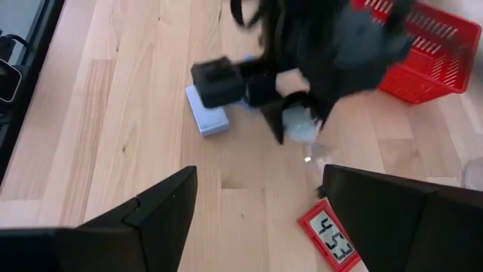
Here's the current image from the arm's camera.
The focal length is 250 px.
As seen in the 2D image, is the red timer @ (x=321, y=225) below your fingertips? yes
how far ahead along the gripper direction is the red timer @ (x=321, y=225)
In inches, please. 4.1
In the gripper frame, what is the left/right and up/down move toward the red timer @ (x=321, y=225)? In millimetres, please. right by 71, down by 118
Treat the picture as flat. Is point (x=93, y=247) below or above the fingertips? below
